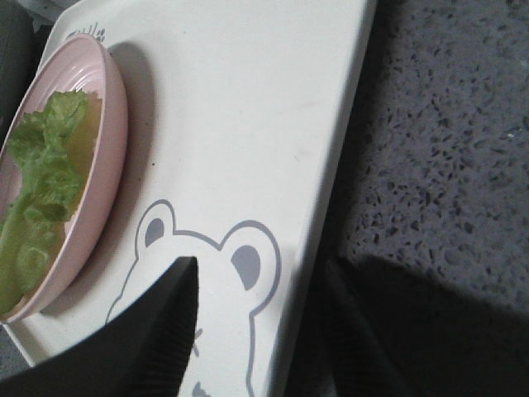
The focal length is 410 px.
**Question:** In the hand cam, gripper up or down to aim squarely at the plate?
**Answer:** up

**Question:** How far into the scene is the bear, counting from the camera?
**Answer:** 15.7 cm

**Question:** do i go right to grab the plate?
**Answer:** no

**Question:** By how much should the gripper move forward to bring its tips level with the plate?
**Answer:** 10.7 cm

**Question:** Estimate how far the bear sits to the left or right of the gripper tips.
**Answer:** 0.9 cm to the left

